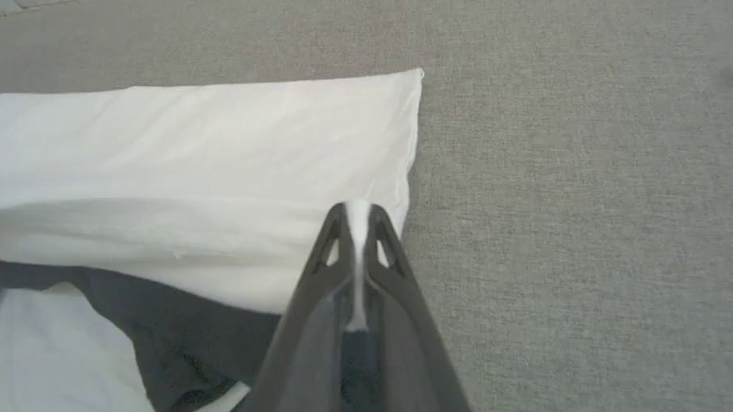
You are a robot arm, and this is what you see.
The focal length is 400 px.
> Relative to the spot at (641, 339), how far back does the spot at (538, 34) sit? Measure in centimeters.
~8.3cm.
> please estimate depth for the spot at (411, 134)
Measure in centimeters.
~21.1cm.
> camera to the spot at (436, 93) distance pls
Measure in centimeters.
~23.6cm.
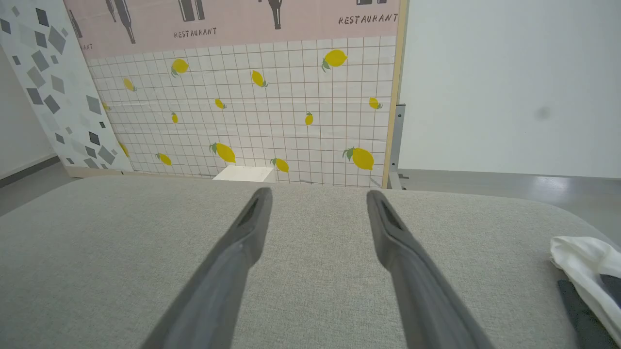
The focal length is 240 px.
> Relative to the spot at (309, 259), how far back does the spot at (87, 219) sit? Measure in centimeters.
~10.5cm.
> please estimate depth for the spot at (306, 292)
Measure in centimeters.
~25.0cm.
> camera to the spot at (162, 267) distance pls
Measure in centimeters.
~28.9cm.
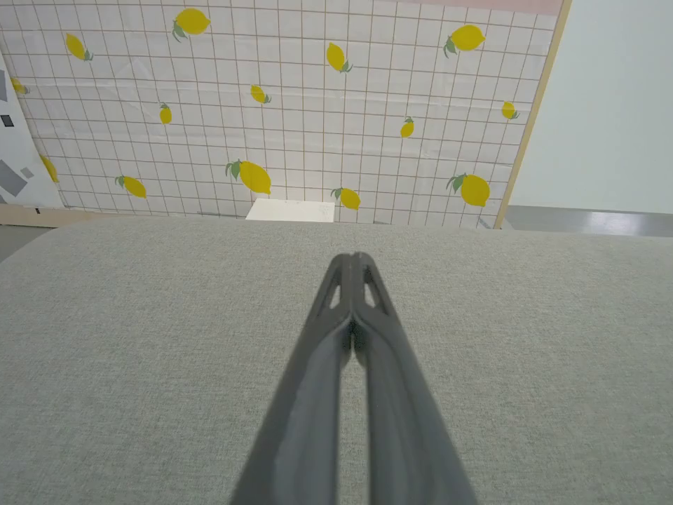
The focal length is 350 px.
> Relative to the spot at (535, 271), how far back does the spot at (219, 27) sit? Measure in centimeters.
~36.8cm.
> please estimate depth for the spot at (346, 149)
Measure in centimeters.
~87.7cm.
> camera to the spot at (566, 250) distance pls
Measure in centimeters.
~39.9cm.
